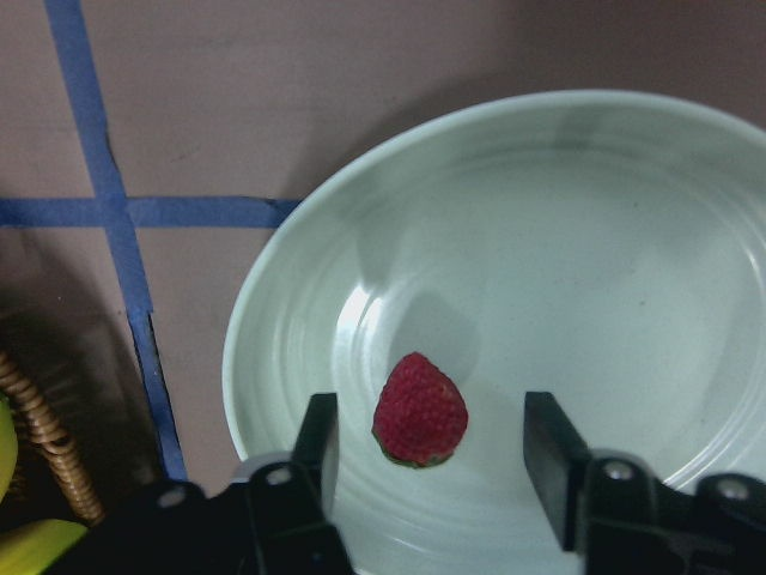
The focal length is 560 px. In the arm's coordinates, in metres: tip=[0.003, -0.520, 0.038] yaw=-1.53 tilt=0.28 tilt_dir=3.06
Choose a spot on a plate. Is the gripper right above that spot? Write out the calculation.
Plate: pixel (559, 242)
Where the gripper would land: (432, 390)
Gap right in the image ≈ 0.038 m
Gap up in the image ≈ 0.040 m
Image right, in the arm's axes = (cos(yaw), sin(yaw)) = (cos(-1.53), sin(-1.53)) = (0.041, -0.999)
Image up, in the arm's axes = (-sin(yaw), cos(yaw)) = (0.999, 0.041)
Move = gap right × image right + gap up × image up = 0.038 × (0.041, -0.999) + 0.040 × (0.999, 0.041) = (0.042, -0.036) m
Goal = tip + move = (0.003, -0.520) + (0.042, -0.036) = (0.045, -0.556) m
Length of the move = √(0.042² + (-0.036)²) = 0.055 m
Lined up (within 0.02 m)? 0.055 ≥ 0.02, so no
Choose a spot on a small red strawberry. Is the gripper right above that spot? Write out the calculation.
Small red strawberry: pixel (421, 416)
Where the gripper would land: (432, 390)
Gap right in the image ≈ -0.003 m
Gap up in the image ≈ -0.007 m
Image right, in the arm's axes = (cos(yaw), sin(yaw)) = (cos(-1.53), sin(-1.53)) = (0.041, -0.999)
Image up, in the arm's axes = (-sin(yaw), cos(yaw)) = (0.999, 0.041)
Move = gap right × image right + gap up × image up = -0.003 × (0.041, -0.999) + (-0.007) × (0.999, 0.041) = (-0.007, 0.003) m
Goal = tip + move = (0.003, -0.520) + (-0.007, 0.003) = (-0.004, -0.517) m
Length of the move = √((-0.007)² + 0.003²) = 0.008 m
Lined up (within 0.02 m)? 0.008 < 0.02, so yes
